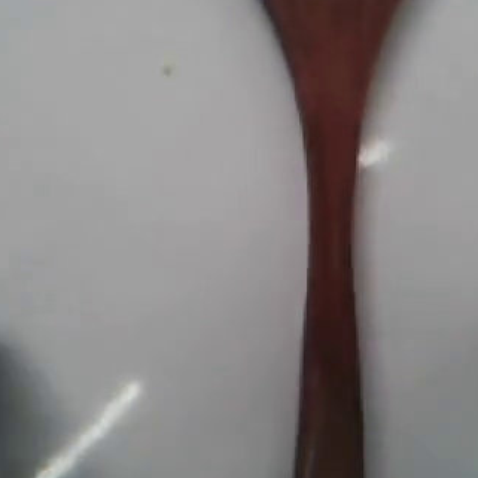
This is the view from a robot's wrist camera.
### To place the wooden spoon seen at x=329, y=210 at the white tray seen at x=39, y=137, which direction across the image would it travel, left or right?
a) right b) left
b)

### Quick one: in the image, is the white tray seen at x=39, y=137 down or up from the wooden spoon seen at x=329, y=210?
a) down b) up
b)

